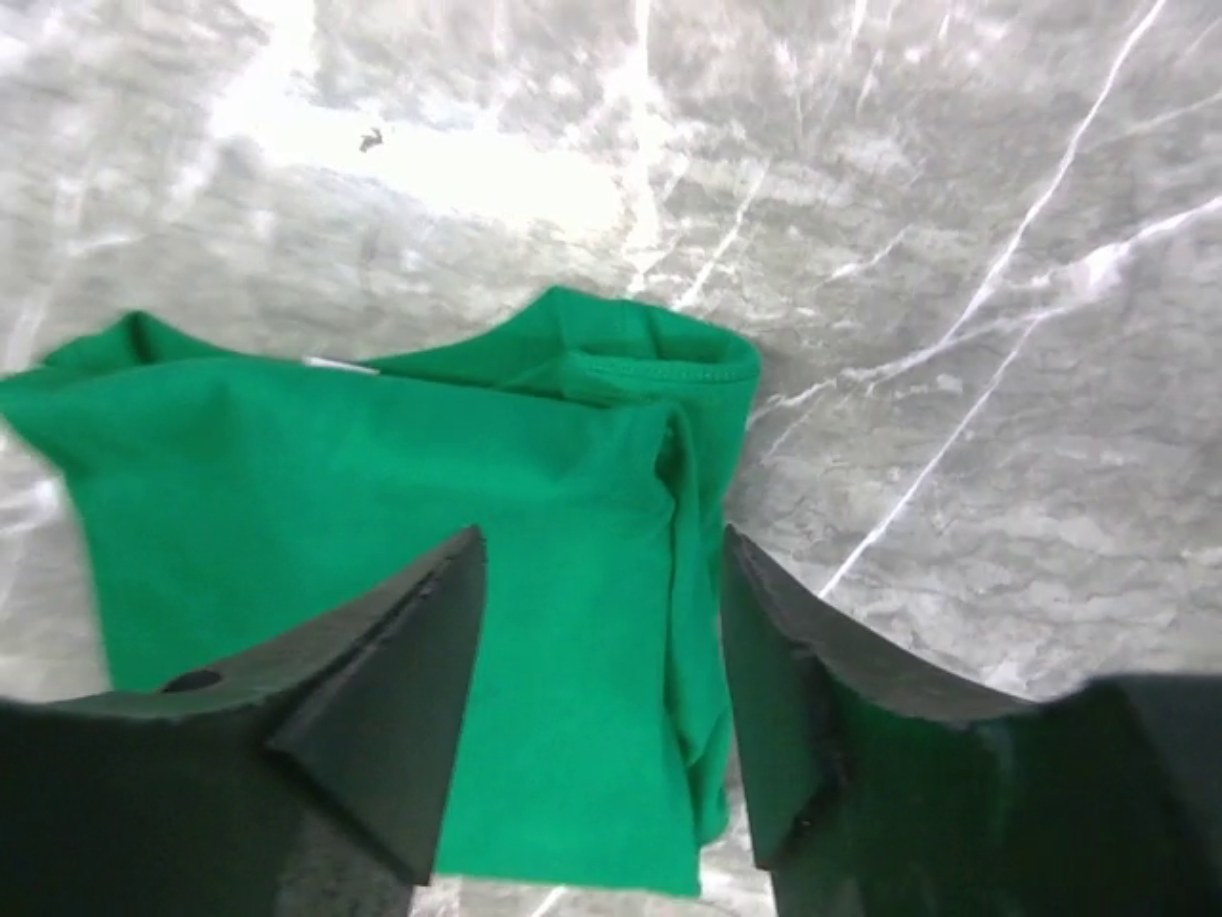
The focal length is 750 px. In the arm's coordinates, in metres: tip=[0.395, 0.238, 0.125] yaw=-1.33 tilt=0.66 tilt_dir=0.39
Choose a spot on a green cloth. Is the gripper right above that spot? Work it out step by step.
Green cloth: at (249, 491)
Going straight down, the gripper lands at: (639, 466)
Gap right in the image: about -0.130 m
Gap up in the image: about -0.014 m
Image right, in the arm's axes = (cos(yaw), sin(yaw)) = (cos(-1.33), sin(-1.33)) = (0.238, -0.971)
Image up, in the arm's axes = (-sin(yaw), cos(yaw)) = (0.971, 0.238)
Move = gap right * image right + gap up * image up = -0.130 * (0.238, -0.971) + (-0.014) * (0.971, 0.238) = (-0.045, 0.123) m
Goal = tip + move = (0.395, 0.238) + (-0.045, 0.123) = (0.350, 0.361) m
Length of the move = sqrt((-0.045)^2 + 0.123^2) = 0.131 m
Lined up (within 0.02 m)? 0.131 >= 0.02, so no
